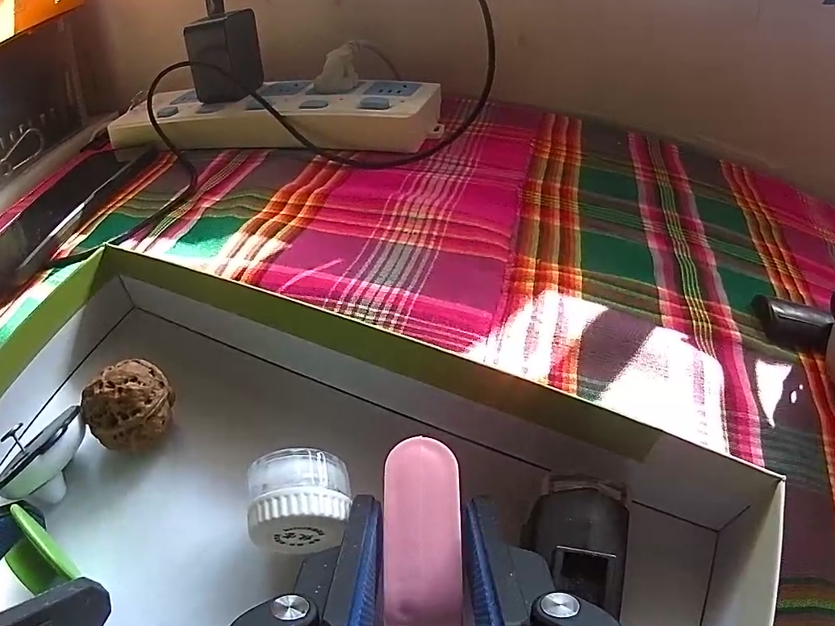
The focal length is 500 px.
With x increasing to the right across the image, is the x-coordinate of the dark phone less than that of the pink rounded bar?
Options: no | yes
yes

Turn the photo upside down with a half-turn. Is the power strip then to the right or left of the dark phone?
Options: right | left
left

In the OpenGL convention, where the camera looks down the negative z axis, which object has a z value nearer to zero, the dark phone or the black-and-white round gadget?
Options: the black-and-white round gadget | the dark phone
the black-and-white round gadget

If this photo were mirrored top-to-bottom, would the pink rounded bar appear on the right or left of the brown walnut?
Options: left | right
right

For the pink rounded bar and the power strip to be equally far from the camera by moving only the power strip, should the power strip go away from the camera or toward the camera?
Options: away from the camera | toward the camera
toward the camera

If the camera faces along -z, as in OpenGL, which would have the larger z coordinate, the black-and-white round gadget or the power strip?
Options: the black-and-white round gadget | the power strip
the black-and-white round gadget

